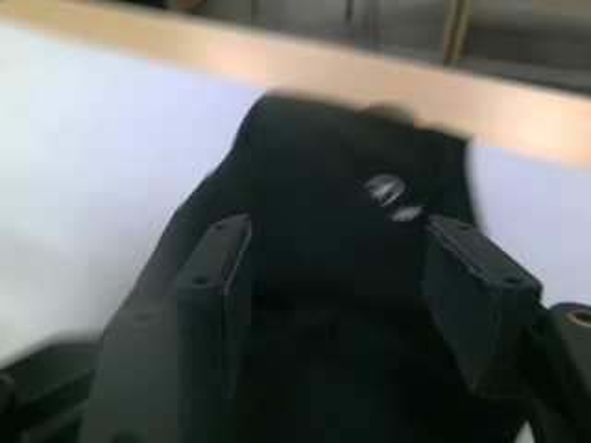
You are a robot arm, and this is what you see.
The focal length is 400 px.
The camera is separated from the cloth at 327,139 by 26.3 cm.
In this photo, of pixel 492,215 and pixel 132,69, the one closer to the camera is pixel 492,215.
As for pixel 266,386 and pixel 346,239, the farther away is pixel 346,239.
